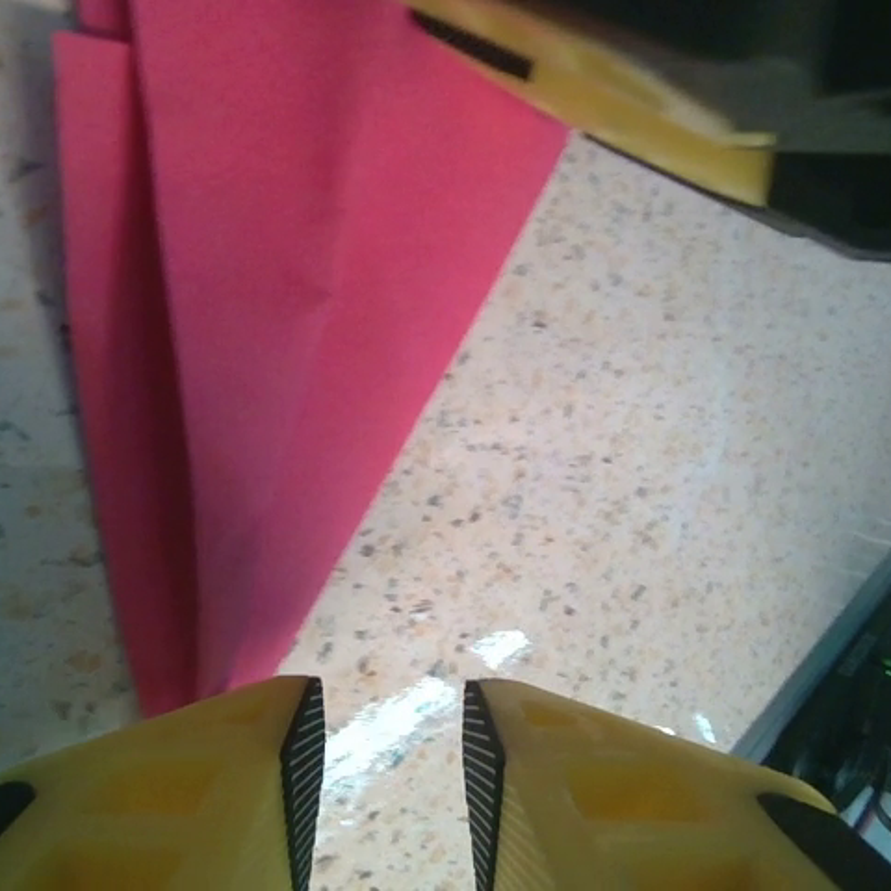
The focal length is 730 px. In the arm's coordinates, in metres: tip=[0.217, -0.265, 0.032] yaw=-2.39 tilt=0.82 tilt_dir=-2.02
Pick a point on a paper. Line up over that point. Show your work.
Paper: at (349, 180)
Going straight down, the gripper lands at: (282, 645)
Gap right in the image ≈ 0.012 m
Gap up in the image ≈ 0.068 m
Image right, in the arm's axes = (cos(yaw), sin(yaw)) = (cos(-2.39), sin(-2.39)) = (-0.731, -0.683)
Image up, in the arm's axes = (-sin(yaw), cos(yaw)) = (0.683, -0.731)
Move = gap right × image right + gap up × image up = 0.012 × (-0.731, -0.683) + 0.068 × (0.683, -0.731) = (0.038, -0.058) m
Target = tip + move = (0.217, -0.265) + (0.038, -0.058) = (0.255, -0.323) m
Length of the move = √(0.038² + (-0.058)²) = 0.069 m
Lined up before moving (within 0.02 m)? 0.069 ≥ 0.02, so no
